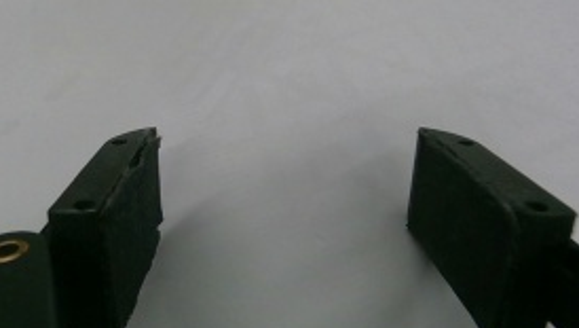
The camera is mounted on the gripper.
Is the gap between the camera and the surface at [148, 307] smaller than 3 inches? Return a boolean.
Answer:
False
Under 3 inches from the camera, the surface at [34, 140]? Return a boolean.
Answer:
False
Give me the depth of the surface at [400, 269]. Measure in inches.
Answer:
About 4.5 inches.
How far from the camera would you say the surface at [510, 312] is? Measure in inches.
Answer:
About 2.8 inches.
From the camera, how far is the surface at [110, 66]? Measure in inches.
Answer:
About 5.7 inches.
